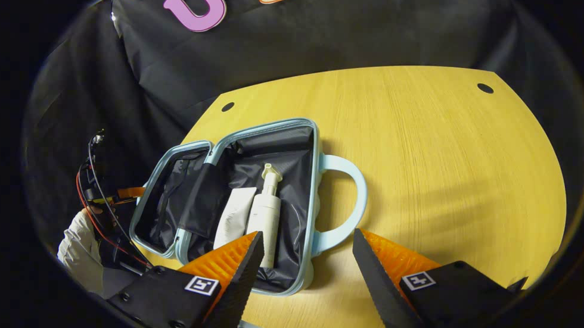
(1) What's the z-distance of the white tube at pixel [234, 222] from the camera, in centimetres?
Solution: Around 31.6cm
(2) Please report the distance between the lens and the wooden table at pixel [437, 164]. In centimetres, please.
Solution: Around 27.2cm
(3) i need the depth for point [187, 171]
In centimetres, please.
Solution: Around 42.2cm
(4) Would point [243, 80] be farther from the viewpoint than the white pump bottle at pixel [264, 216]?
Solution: Yes
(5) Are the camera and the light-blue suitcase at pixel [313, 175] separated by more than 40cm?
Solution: No
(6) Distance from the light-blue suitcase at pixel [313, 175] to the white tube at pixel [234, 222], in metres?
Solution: Around 0.177m
